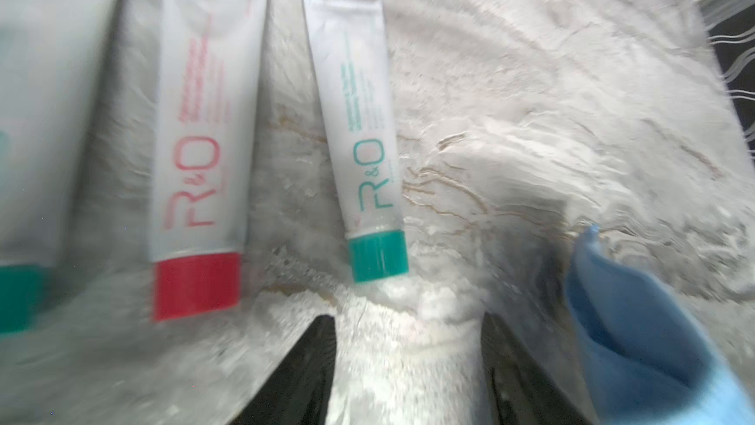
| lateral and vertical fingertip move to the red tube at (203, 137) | left by 8.9 cm, up by 4.5 cm |
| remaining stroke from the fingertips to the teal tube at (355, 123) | 8.4 cm |
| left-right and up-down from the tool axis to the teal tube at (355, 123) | left by 3.0 cm, up by 4.0 cm |
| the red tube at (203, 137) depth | 12.3 cm |
